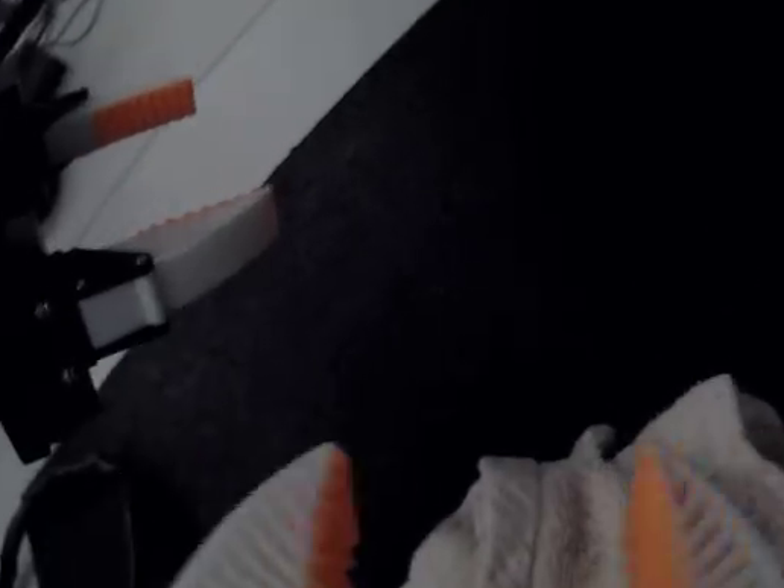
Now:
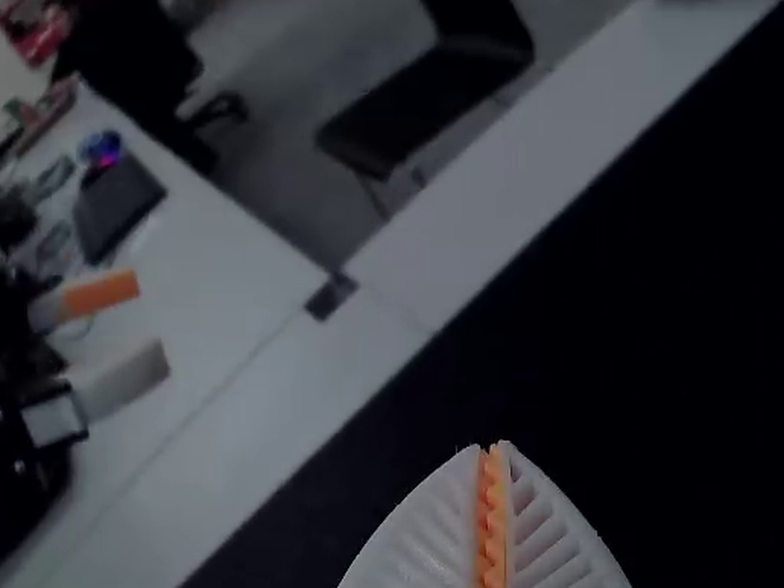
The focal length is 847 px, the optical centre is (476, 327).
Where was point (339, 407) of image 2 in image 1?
[373, 44]
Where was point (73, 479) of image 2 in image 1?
[63, 191]
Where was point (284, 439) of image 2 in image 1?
[301, 95]
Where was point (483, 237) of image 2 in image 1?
out of view
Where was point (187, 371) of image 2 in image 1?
[189, 40]
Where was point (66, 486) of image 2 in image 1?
[52, 208]
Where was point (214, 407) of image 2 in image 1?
[218, 74]
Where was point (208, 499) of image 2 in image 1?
[205, 188]
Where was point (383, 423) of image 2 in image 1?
[434, 53]
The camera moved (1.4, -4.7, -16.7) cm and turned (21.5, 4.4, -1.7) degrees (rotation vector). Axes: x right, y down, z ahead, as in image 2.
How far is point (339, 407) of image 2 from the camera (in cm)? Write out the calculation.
Same point in image 1: (373, 44)
Lens distortion: too large to triangulate
Depth by eye ≈ 61.3 cm
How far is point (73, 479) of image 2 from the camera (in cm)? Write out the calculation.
Same point in image 1: (63, 191)
Lens distortion: too large to triangulate
Depth by eye ≈ 77.2 cm
